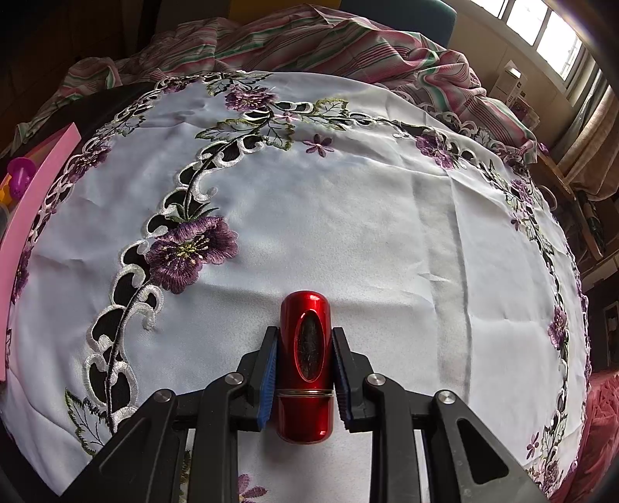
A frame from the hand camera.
1. Who's closer to the camera, the point at 346,331 or the point at 279,453?
the point at 279,453
2. Is the gap between the camera and the point at 215,167 smaller than 0.099 m? (yes/no)
no
3. What's the as-the-crow-flies distance from the point at 215,167 to the point at 479,190? Round it.
approximately 0.28 m
4. The point at 340,459 — depth? Round it.
approximately 0.09 m
5. How far is the point at 340,459 to the point at 167,98? Round it.
approximately 0.40 m
